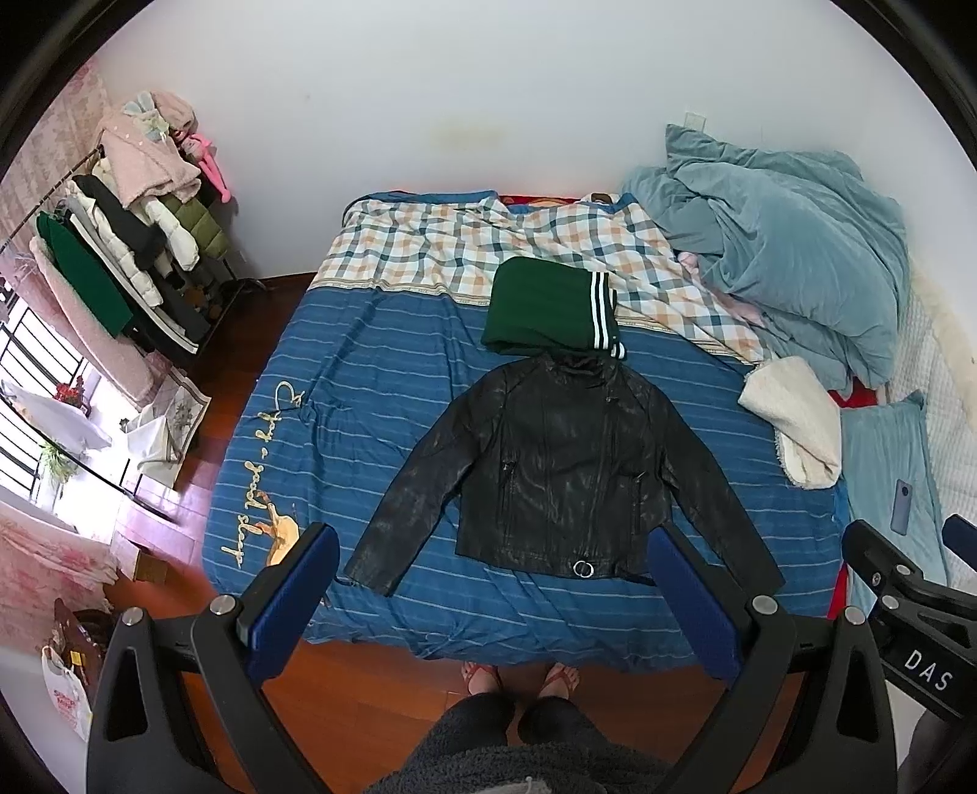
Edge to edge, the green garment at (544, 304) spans 30.0 cm.
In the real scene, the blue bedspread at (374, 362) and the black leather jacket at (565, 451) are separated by 49.2 cm, point to point.
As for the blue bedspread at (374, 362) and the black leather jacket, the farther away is the blue bedspread.
